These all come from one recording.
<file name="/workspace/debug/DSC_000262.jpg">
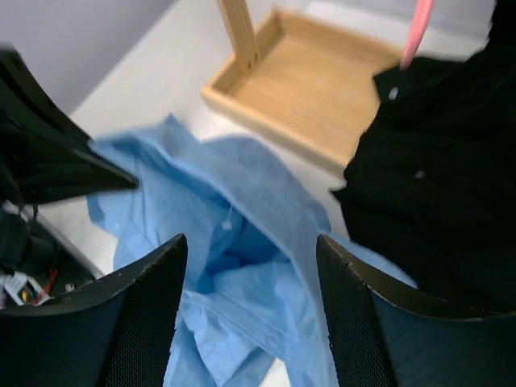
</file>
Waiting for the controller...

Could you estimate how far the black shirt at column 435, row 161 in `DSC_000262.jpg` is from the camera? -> Its depth is about 44.8 cm.
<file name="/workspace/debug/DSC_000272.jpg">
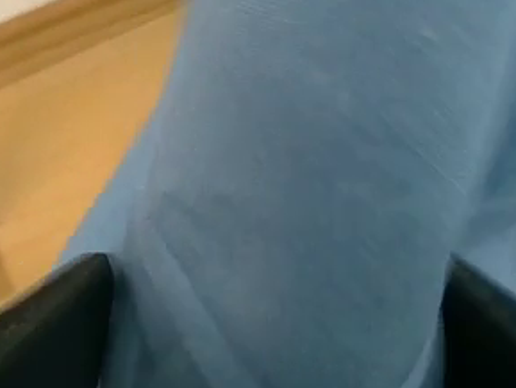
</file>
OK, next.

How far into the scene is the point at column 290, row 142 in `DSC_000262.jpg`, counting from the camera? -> The depth is 51.2 cm.
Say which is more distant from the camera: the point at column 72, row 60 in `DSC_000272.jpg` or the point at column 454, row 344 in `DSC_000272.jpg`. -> The point at column 72, row 60 in `DSC_000272.jpg`, it's more distant.
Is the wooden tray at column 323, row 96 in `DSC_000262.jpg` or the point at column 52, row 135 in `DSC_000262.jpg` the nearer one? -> Closer: the point at column 52, row 135 in `DSC_000262.jpg`
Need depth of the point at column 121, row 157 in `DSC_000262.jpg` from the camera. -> Roughly 24.0 cm from the viewpoint.
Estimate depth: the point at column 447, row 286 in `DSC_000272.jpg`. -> The camera is 13.1 cm from the point at column 447, row 286 in `DSC_000272.jpg`.
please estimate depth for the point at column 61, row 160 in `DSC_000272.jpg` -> It's 51.2 cm away.
